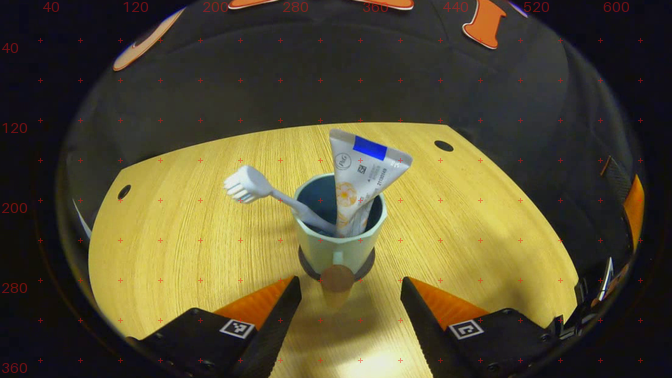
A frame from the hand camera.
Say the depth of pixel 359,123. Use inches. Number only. 19.0
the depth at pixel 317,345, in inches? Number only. 6.2
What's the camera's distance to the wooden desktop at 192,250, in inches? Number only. 10.1
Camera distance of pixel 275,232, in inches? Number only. 11.3
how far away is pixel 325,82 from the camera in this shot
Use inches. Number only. 14.1
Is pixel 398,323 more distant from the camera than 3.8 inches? Yes.
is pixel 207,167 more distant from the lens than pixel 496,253 Yes.
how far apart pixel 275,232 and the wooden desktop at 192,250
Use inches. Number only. 6.5
